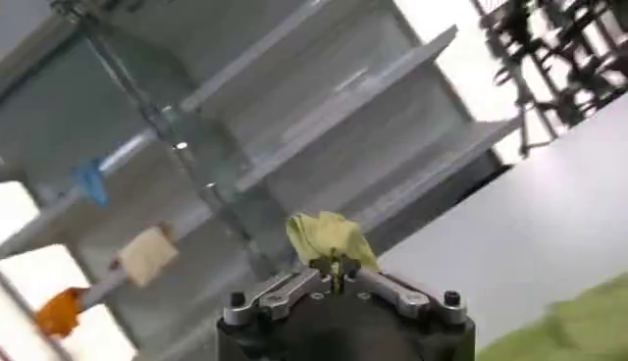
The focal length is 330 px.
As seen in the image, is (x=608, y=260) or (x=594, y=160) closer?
(x=608, y=260)

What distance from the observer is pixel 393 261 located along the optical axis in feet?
1.937

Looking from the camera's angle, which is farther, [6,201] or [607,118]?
[6,201]

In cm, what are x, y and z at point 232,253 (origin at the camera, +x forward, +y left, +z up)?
(152.7, 39.1, -32.5)

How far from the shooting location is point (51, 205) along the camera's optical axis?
1204 mm

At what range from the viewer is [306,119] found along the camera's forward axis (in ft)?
4.792

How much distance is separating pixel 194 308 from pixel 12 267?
0.827 metres

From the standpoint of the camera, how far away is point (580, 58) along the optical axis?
3.829 ft

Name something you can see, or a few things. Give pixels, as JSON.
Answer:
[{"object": "T-shirt", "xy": [329, 238]}]

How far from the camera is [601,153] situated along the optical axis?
47.5 cm

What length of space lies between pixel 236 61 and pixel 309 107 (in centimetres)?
43.2

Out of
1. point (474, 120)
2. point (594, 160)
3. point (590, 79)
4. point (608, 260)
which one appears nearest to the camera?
point (608, 260)

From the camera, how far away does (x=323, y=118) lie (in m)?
1.096

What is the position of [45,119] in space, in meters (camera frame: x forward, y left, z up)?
(1.472, 1.235, 0.300)

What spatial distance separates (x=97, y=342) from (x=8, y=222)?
745mm

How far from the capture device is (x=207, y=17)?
57.04 inches

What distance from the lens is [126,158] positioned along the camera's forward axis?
112.9cm

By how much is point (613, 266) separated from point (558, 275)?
45mm
